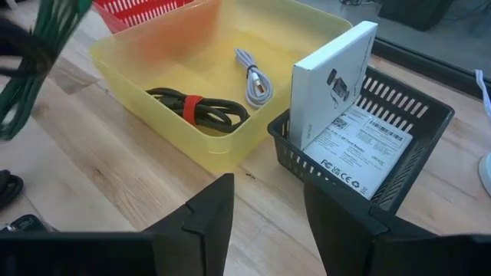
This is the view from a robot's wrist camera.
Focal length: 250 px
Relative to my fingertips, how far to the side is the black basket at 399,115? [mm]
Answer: 156 right
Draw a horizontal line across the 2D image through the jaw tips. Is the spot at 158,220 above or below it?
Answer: Below
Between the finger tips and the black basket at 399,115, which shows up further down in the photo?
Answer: The finger tips
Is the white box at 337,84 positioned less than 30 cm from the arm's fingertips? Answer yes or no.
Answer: Yes
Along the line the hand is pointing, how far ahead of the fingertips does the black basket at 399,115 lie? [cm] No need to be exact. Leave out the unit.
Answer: 17
